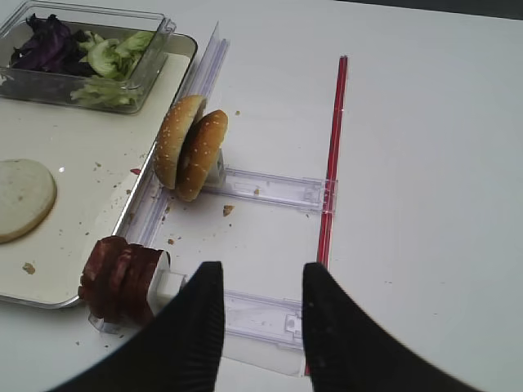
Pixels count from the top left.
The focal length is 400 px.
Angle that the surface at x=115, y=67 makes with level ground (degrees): 14
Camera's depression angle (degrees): 56
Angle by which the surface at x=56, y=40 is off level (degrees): 43
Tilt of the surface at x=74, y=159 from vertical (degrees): 90
